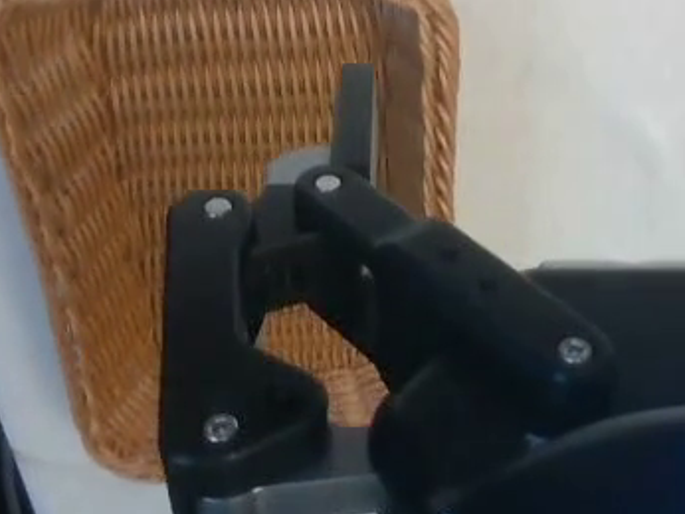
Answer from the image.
[request] Tell me: the point at column 44, row 396 or the point at column 585, row 26, which is nearer the camera?
[reply] The point at column 585, row 26.
[request] How far is the wicker basket seen at column 179, row 159 from the point at column 585, row 26, in cm?
[reply] 19.8 cm.
[request] What's the z-distance of the wicker basket seen at column 179, row 159 from the camera, in cm?
[reply] 57.5 cm.
[request] What's the camera depth reading for the point at column 64, row 78, in cm?
[reply] 53.4 cm.
